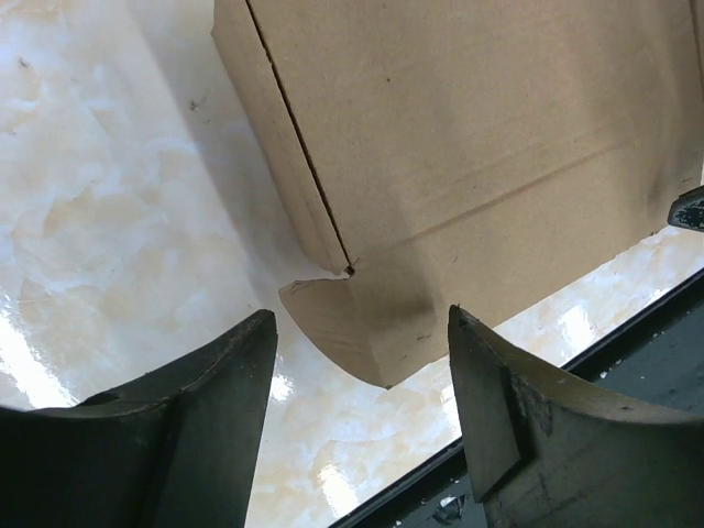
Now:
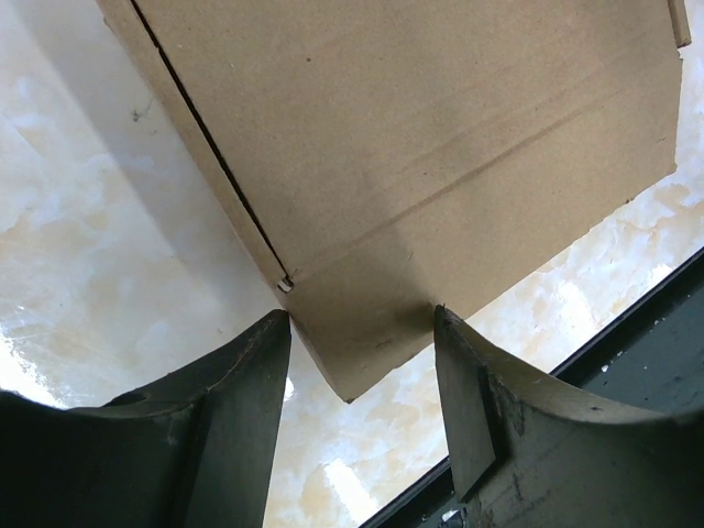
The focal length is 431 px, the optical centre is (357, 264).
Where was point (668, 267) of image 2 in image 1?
[670, 283]
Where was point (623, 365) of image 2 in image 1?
[621, 373]
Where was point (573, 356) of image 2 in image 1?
[574, 361]
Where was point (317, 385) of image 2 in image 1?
[332, 366]
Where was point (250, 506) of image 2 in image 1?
on the gripper
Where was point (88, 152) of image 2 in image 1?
[149, 135]
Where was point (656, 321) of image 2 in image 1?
[655, 334]
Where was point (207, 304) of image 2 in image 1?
[241, 280]
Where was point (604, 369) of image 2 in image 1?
[603, 375]
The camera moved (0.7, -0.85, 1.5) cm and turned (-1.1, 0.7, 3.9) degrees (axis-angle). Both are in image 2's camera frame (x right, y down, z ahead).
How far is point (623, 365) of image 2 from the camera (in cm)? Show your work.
In image 1: (621, 373)
Lens distortion: small
With the camera's turn undone = (621, 373) rotated by (1.1, -0.7, -3.9) degrees = (619, 346)
Shift in y = 346 − 365 = -19 px
Pixels from centre = 346 − 264 = 82 px
Depth = (focal length × move down − pixels from centre × move ahead) / shift = (431 × (-0.85) − 82 × 1.5) / (-19) = (-366.35 − 123) / (-19) = -489.35 / (-19) = 25.8 cm
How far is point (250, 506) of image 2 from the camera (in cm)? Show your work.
In image 1: it moves with the camera, so can't triangulate
Depth by eye ≈ 9.9 cm
